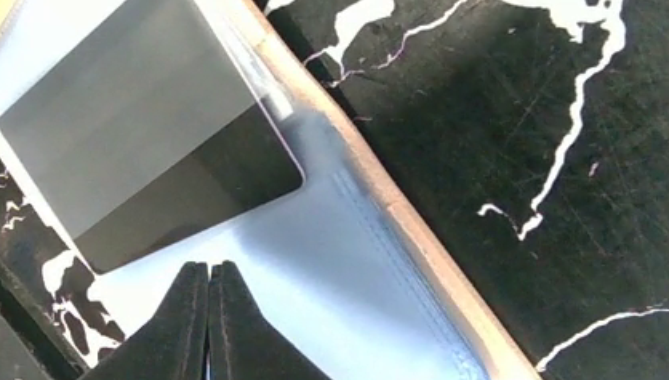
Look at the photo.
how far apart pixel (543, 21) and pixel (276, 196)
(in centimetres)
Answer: 6.7 cm.
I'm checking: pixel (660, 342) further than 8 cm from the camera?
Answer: Yes.
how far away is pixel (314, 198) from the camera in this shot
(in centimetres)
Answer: 15.5 cm.
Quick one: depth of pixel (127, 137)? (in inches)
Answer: 6.7 in.
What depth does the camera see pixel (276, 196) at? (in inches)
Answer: 6.3 in.
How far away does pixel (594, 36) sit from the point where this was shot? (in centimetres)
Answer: 12.3 cm.
